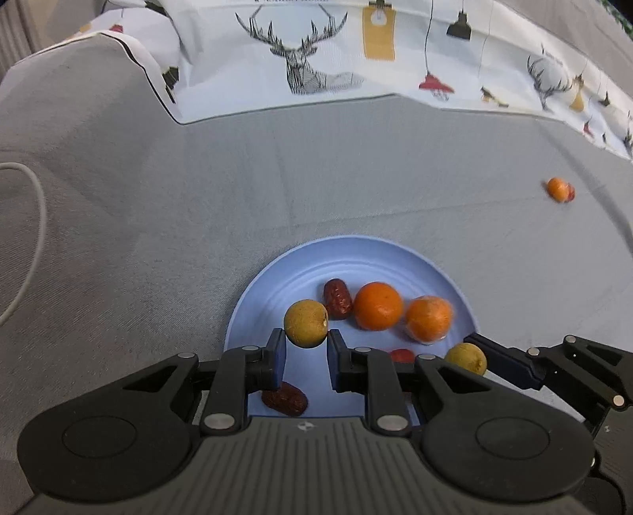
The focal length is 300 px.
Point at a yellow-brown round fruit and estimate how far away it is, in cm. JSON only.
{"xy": [306, 323], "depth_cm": 14.3}
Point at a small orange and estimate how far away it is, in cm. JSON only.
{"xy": [556, 188], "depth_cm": 32.0}
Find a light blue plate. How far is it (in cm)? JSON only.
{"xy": [277, 285], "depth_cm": 22.2}
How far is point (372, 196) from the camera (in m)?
0.30
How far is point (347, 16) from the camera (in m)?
0.36
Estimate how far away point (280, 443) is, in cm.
5.3
